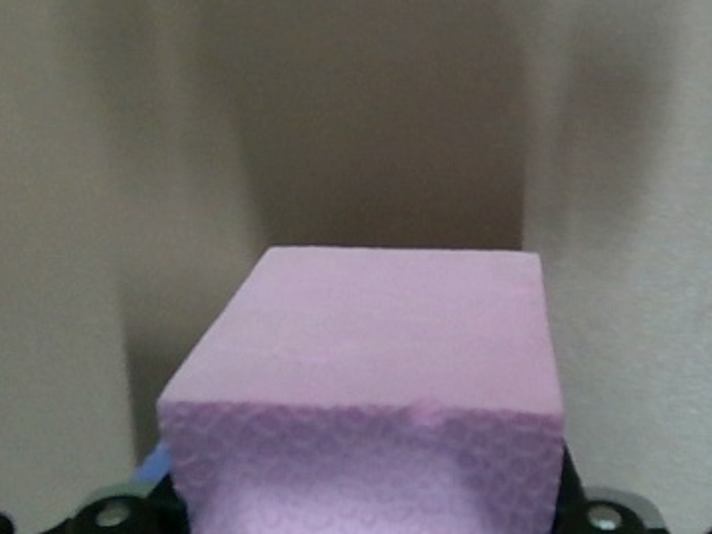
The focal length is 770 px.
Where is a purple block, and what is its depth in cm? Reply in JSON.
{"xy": [360, 424], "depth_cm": 11.0}
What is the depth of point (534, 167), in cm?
18.1
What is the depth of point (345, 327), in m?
0.13
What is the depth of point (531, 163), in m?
0.18
